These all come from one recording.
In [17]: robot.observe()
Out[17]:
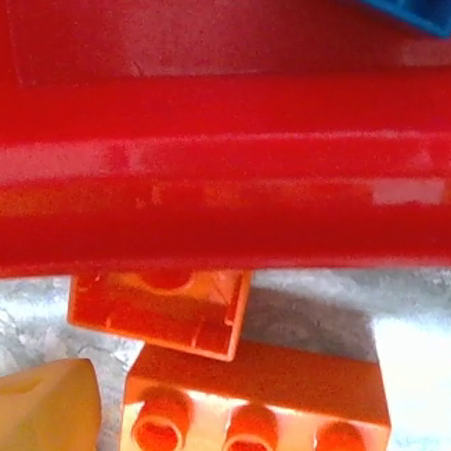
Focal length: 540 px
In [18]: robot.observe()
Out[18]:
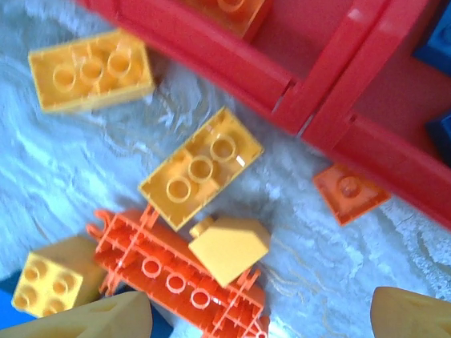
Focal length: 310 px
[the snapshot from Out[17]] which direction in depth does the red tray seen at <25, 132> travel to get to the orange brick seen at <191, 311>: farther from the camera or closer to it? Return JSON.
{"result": "farther"}
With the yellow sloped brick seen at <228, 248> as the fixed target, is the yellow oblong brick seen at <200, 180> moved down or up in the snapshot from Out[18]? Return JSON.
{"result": "down"}
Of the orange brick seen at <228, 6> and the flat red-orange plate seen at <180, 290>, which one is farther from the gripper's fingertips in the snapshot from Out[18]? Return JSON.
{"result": "orange brick"}
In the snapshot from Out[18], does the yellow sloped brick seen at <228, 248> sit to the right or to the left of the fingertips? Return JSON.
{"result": "left"}
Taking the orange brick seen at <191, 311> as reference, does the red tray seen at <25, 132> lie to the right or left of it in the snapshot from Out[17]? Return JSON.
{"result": "left"}
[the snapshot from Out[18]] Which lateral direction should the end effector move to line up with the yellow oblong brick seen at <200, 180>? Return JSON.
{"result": "left"}
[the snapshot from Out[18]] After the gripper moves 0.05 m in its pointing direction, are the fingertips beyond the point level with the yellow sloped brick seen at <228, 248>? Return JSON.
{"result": false}
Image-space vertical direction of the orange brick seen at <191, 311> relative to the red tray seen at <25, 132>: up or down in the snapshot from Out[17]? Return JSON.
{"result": "down"}
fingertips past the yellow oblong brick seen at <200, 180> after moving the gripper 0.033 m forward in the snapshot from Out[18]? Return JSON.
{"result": false}
